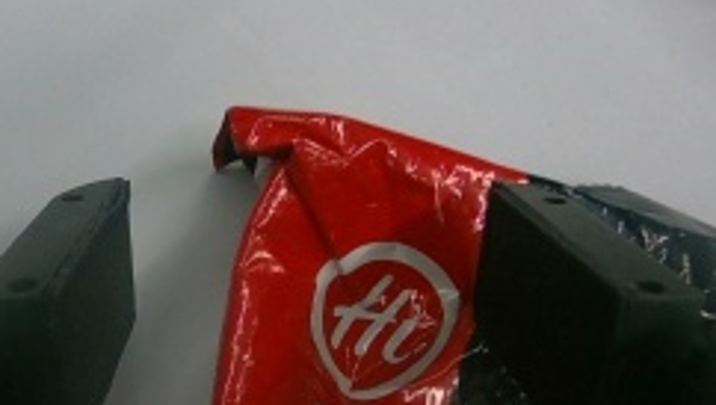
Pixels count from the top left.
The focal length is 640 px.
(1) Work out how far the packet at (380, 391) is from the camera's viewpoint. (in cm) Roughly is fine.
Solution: 10
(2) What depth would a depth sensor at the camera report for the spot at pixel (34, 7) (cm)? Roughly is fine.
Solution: 13
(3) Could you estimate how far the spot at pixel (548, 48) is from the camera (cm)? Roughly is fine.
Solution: 19
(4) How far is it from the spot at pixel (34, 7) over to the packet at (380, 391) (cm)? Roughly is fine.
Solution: 10
